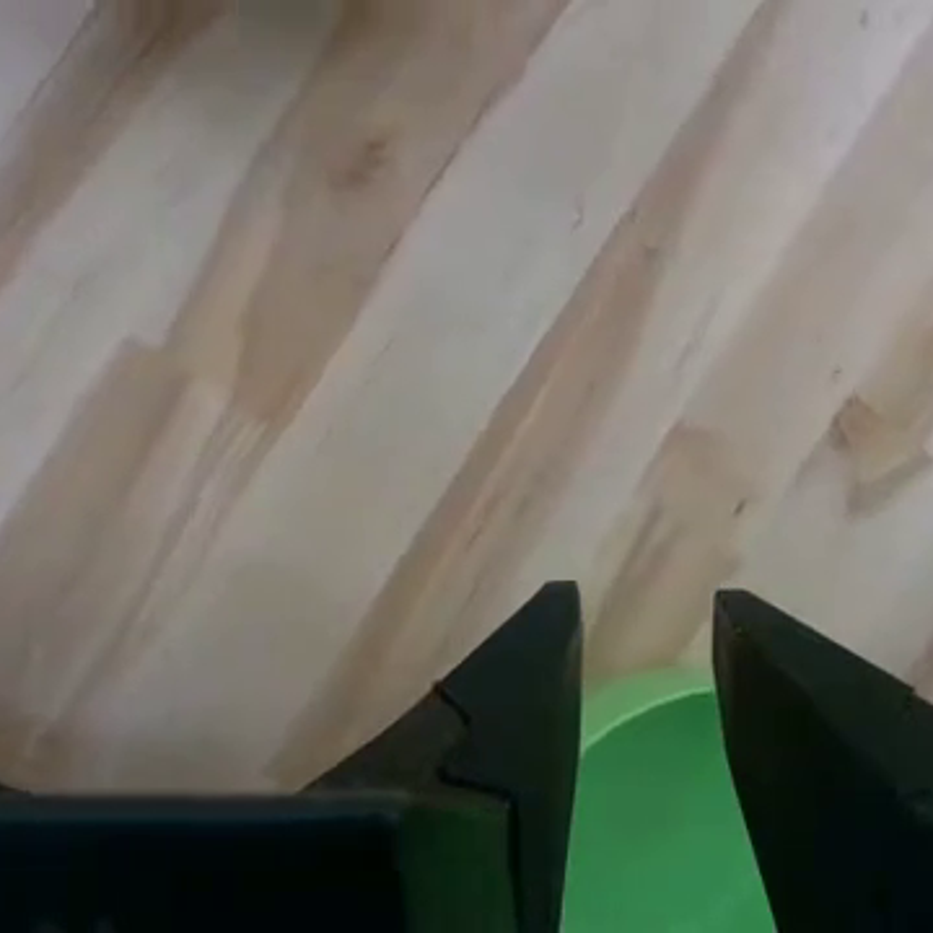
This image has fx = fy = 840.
The forward distance from the fingertips along the approach axis to the green bowl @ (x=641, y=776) is 11.1 cm.
To be aimed dead at the green bowl, I should move in my camera view down.
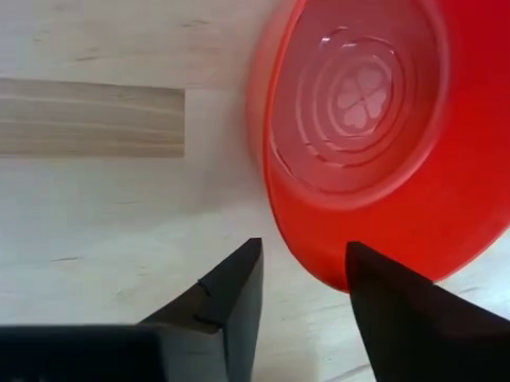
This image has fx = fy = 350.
The forward distance from the fingertips along the approach axis to the red bowl @ (x=409, y=139) is 4.8 cm.
To be aimed dead at the red bowl @ (x=409, y=139), I should move in my camera view up.
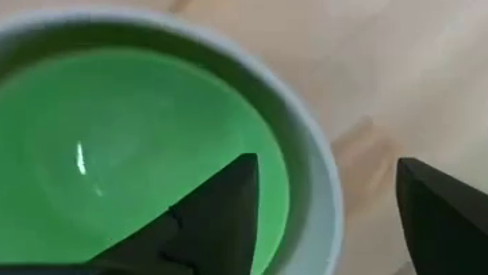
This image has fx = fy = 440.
The forward distance from the fingertips along the approach axis to the green bowl @ (x=111, y=155) is 8.4 cm.
